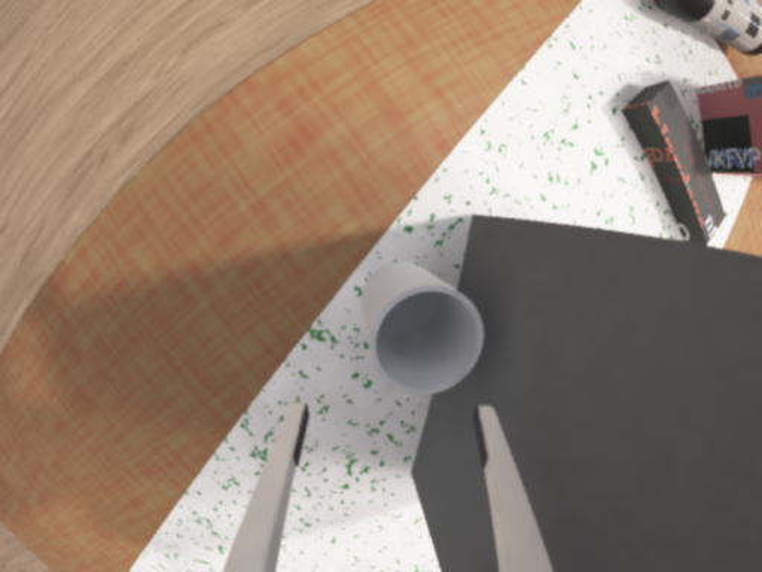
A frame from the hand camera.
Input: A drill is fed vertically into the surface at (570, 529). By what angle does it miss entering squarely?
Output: About 90 deg
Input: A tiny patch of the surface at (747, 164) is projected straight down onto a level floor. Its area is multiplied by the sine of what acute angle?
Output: About 0 deg
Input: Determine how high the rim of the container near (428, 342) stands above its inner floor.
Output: About 5 centimetres
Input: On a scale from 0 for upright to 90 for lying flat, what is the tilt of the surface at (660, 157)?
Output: About 0 deg
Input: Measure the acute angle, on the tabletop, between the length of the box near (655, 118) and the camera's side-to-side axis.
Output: About 49 deg
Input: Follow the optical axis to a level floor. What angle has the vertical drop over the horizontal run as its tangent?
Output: About 76 deg
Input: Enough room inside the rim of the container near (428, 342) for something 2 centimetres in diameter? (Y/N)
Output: Y
